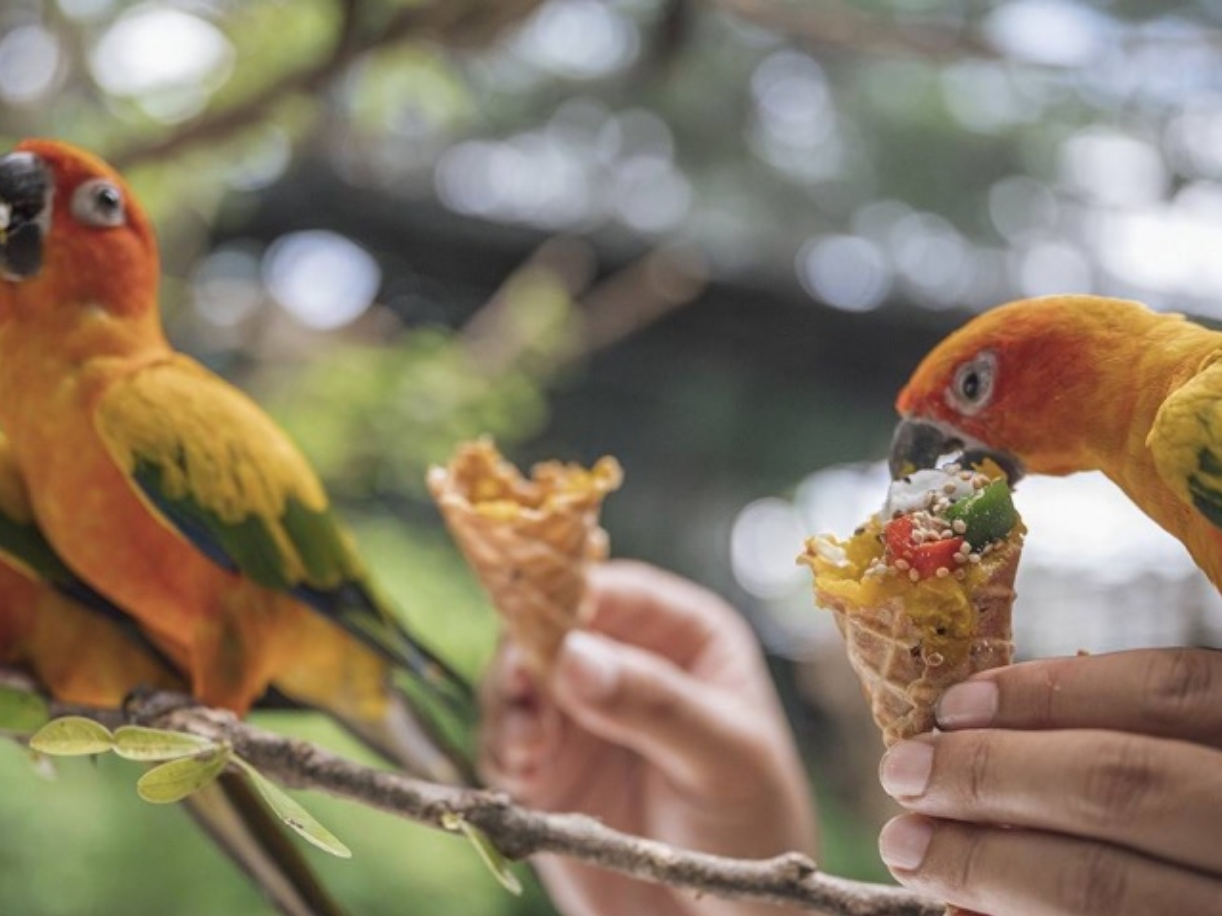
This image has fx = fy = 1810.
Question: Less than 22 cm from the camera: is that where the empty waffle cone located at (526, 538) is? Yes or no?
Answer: no

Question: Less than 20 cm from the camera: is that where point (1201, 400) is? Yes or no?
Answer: no

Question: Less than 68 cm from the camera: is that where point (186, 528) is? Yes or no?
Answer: yes

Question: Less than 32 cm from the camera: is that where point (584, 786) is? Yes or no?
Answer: no

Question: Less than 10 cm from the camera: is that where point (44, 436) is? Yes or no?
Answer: no

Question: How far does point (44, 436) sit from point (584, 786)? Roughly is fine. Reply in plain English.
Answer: They're about 19 cm apart.

